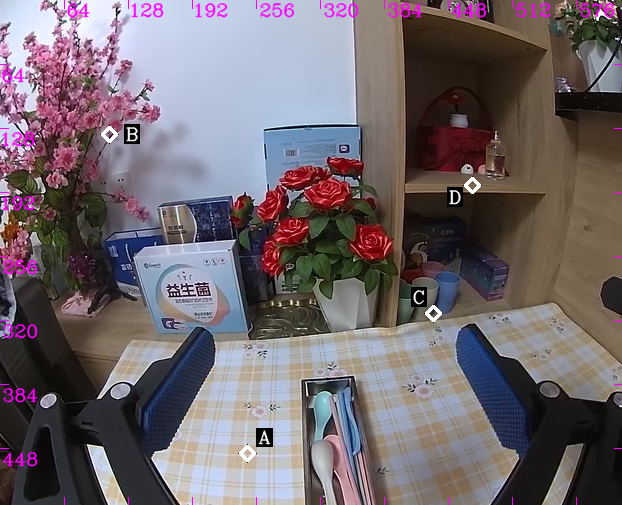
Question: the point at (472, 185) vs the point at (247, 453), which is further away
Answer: the point at (472, 185)

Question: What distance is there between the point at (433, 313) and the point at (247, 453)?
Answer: 60.5 cm

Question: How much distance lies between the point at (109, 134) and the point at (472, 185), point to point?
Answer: 106.8 cm

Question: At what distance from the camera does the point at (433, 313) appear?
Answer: 77.9 cm

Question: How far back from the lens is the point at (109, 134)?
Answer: 77.4 cm

